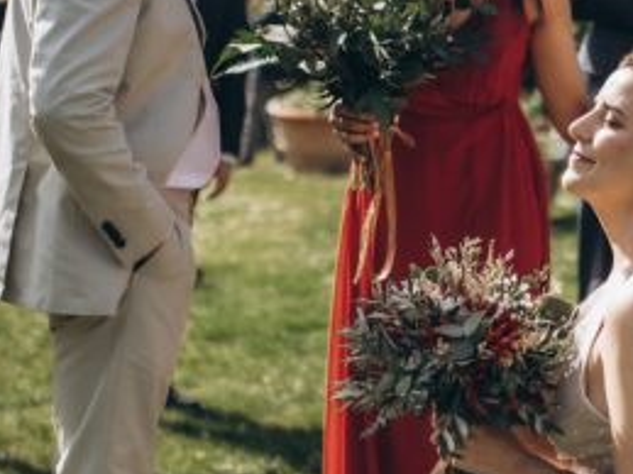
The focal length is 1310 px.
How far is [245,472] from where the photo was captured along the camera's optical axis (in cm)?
630

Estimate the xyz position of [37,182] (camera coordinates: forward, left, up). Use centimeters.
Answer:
(344, 69, 14)

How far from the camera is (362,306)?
12.0ft

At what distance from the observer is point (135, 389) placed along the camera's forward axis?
11.4 ft

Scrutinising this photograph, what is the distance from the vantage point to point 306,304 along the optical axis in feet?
33.3

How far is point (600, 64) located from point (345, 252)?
178 centimetres

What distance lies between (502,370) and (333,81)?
125cm

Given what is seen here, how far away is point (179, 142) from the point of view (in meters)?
3.49

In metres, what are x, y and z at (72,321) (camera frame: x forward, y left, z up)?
(3.53, 0.62, -0.22)

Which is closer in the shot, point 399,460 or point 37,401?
point 399,460

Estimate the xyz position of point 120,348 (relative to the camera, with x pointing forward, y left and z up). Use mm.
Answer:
(3471, 494, -287)

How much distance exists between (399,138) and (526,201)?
18.6 inches

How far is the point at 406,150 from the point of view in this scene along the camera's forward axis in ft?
14.1

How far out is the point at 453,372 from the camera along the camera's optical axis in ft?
10.0

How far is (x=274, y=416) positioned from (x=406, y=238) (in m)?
3.18

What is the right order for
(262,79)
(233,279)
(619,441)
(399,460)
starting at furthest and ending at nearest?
(262,79) → (233,279) → (399,460) → (619,441)

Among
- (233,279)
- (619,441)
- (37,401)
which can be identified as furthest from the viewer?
(233,279)

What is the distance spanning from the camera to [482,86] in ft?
13.7

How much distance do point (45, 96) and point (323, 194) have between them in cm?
1275

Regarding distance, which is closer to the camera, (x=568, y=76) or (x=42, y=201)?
(x=42, y=201)

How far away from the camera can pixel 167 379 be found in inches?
140

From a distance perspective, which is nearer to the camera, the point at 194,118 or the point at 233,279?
the point at 194,118

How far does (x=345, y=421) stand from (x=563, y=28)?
1494 millimetres
